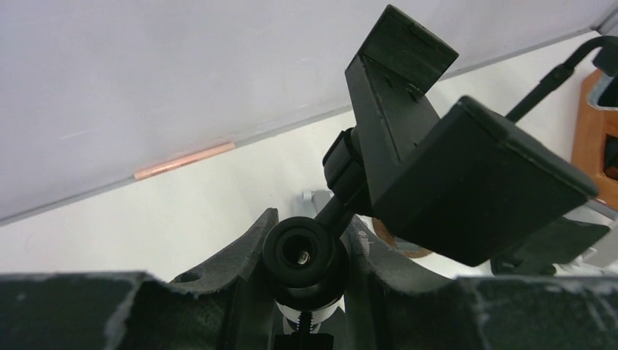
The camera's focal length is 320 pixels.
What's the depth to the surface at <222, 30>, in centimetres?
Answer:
Its depth is about 28.4 centimetres.
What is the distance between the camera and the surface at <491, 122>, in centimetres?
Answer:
It's roughly 6.7 centimetres from the lens.
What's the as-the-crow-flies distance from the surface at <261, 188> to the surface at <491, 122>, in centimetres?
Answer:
34.7 centimetres or so.
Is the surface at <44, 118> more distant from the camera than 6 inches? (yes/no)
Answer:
yes
